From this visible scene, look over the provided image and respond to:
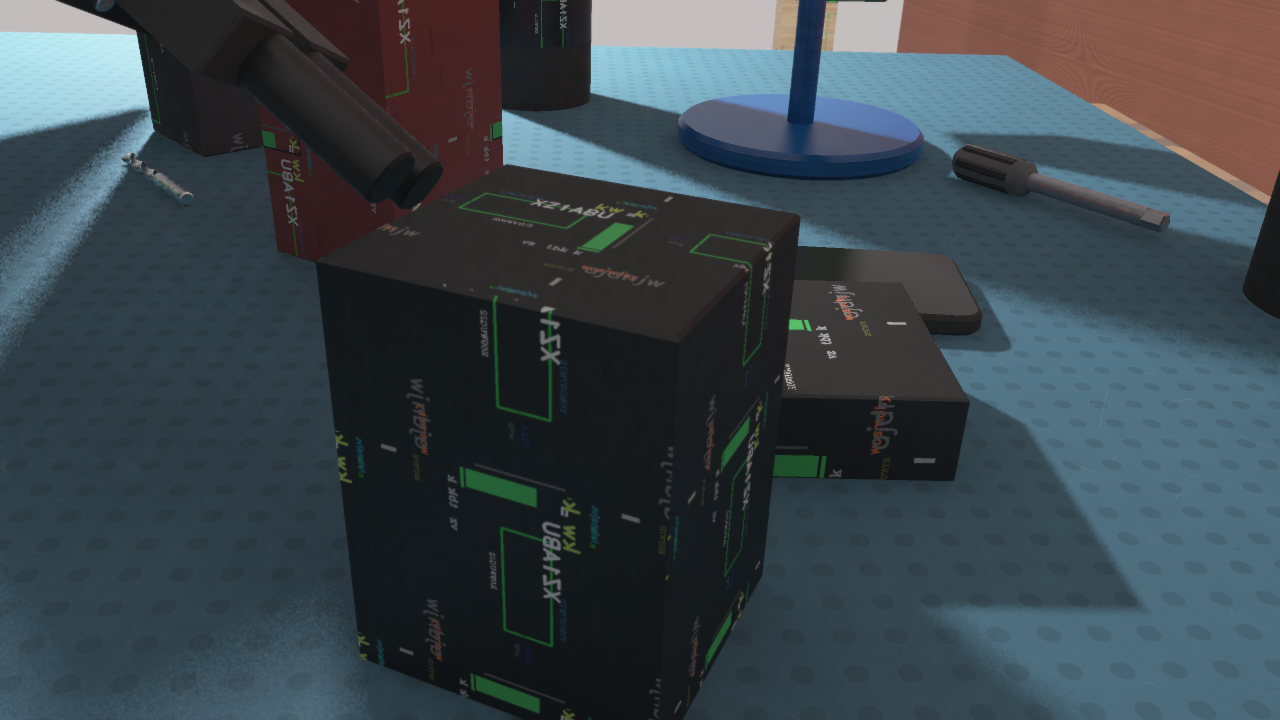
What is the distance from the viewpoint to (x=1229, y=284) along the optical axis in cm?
46.4

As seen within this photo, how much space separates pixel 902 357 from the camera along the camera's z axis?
1.072 feet

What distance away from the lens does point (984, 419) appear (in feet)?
1.15

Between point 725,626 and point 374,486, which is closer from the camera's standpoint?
point 374,486

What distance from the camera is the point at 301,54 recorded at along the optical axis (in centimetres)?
24.0

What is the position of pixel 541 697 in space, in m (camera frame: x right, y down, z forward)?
(-0.021, 0.071, 0.223)

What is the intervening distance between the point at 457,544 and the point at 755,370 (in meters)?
0.07

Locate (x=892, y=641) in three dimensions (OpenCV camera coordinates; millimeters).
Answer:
(60, 67, 255)

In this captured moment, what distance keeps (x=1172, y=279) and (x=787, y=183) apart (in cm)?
19.5

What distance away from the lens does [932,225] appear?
519 mm

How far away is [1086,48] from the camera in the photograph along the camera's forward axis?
12.918 feet

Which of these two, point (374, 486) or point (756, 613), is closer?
point (374, 486)

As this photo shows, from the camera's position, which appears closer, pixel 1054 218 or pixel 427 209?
pixel 427 209

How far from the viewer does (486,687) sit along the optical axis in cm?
22.9

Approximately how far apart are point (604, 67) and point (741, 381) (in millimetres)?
643

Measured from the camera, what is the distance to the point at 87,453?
0.32m

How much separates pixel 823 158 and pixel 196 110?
0.33 metres
